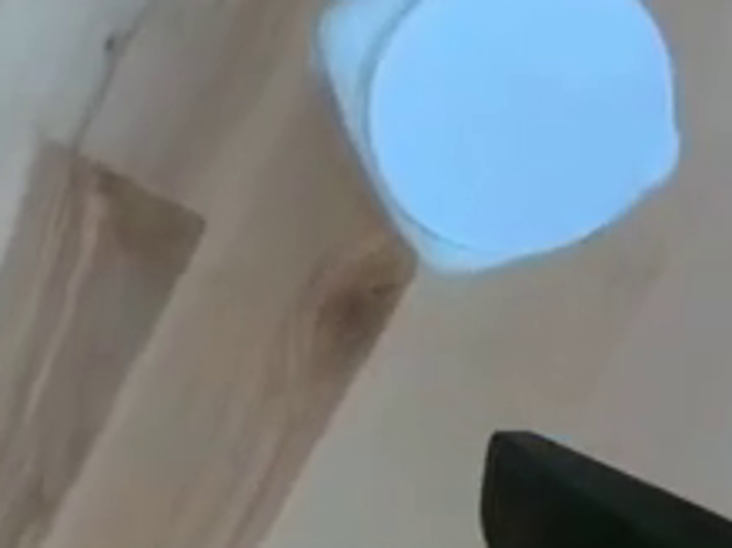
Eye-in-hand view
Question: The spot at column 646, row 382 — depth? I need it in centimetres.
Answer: Approx. 25.1 cm.

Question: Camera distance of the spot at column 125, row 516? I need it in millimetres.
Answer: Approx. 244 mm.

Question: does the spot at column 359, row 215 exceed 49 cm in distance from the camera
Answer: No.

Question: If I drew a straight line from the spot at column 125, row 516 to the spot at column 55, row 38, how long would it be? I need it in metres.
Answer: Approx. 0.109 m.

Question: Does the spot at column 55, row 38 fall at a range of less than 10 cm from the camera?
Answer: No.

